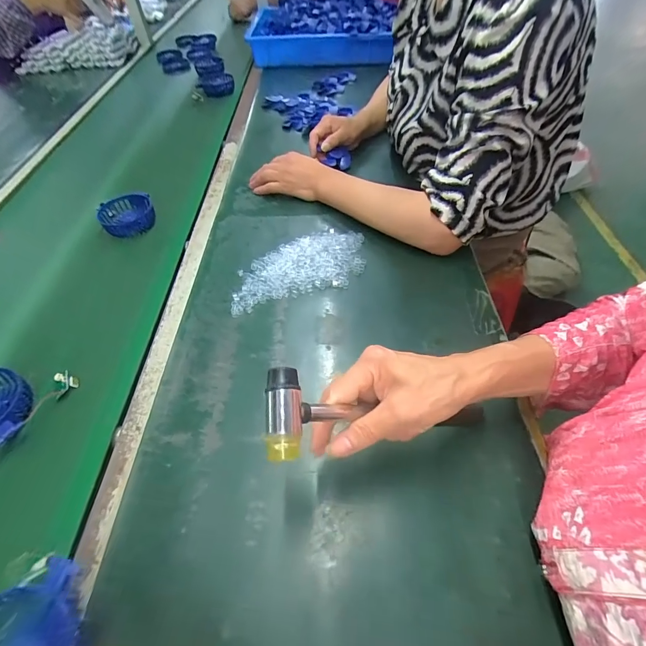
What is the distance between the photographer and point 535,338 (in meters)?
0.311

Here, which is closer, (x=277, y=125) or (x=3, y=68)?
(x=277, y=125)

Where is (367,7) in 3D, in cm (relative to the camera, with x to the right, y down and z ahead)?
(12.7, -90.1, 103.9)

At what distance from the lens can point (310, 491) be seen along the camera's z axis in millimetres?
341

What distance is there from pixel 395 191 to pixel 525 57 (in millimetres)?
210

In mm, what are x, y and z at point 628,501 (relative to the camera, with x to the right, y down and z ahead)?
(187, 110, 223)

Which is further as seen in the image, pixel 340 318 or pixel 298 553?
pixel 340 318

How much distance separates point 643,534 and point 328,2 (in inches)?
53.84

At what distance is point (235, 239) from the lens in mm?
579

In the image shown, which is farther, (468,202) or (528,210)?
(528,210)

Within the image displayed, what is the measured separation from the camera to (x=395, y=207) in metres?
0.549

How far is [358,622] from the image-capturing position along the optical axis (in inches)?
11.34

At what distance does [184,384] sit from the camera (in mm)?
418

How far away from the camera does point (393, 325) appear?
473 millimetres

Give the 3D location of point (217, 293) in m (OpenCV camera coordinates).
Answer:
(-0.147, -0.041, 0.504)

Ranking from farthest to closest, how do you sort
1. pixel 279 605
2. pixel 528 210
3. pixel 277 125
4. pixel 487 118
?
1. pixel 277 125
2. pixel 528 210
3. pixel 487 118
4. pixel 279 605

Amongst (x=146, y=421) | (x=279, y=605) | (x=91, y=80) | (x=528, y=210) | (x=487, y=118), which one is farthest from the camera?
(x=91, y=80)

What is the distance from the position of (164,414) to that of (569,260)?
148.9 centimetres

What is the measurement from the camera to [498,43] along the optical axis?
41.5 centimetres

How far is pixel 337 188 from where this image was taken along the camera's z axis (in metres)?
0.602

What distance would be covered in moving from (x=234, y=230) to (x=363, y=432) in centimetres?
43.7

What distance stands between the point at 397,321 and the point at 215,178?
18.11 inches

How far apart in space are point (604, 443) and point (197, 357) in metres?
0.397
